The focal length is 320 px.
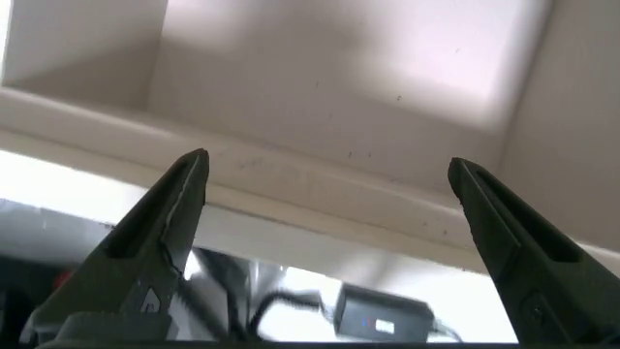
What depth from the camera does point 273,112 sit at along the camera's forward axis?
0.298 meters

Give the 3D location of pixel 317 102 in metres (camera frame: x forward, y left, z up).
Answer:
(0.299, -0.009, 0.067)

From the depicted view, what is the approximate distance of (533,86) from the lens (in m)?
0.289

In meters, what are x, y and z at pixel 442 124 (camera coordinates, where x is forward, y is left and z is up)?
(0.307, -0.131, 0.048)

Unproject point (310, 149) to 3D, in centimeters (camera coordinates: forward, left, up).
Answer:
(30.3, -0.2, 2.3)

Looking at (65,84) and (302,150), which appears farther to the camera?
(302,150)

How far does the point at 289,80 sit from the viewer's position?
29.5 centimetres

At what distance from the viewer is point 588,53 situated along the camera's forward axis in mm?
242

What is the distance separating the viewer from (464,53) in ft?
0.978

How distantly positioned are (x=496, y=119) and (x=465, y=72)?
5.6 cm

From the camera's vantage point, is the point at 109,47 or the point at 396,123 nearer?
the point at 109,47

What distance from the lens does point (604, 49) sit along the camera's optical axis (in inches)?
9.05

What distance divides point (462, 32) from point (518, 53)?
0.192 ft

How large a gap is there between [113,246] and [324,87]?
0.246 metres

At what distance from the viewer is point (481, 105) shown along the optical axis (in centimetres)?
30.5

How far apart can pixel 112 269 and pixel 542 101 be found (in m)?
0.333

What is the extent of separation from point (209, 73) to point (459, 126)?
24.3 cm

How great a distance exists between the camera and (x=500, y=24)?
294 mm

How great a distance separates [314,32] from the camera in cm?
28.9

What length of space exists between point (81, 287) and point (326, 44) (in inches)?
10.76
